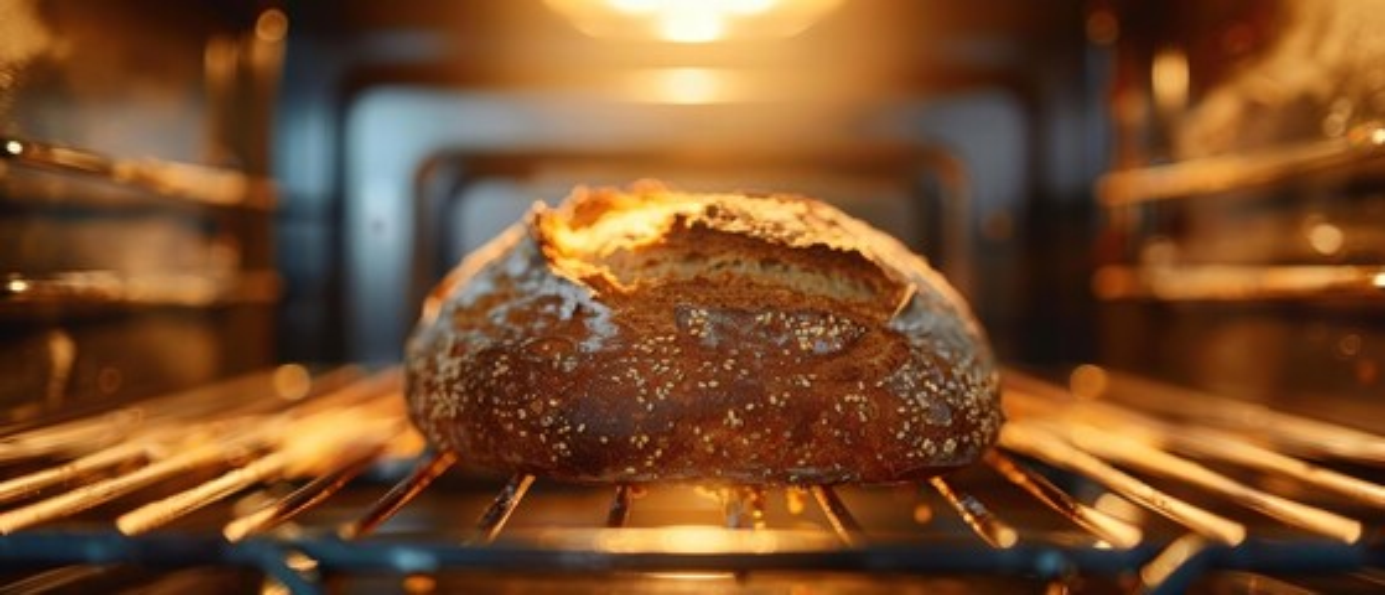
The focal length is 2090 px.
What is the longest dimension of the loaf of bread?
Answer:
At full length, the loaf of bread measures close to 22.0 cm.
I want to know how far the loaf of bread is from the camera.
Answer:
From where the picture was taken, the loaf of bread is about 78.1 cm away.
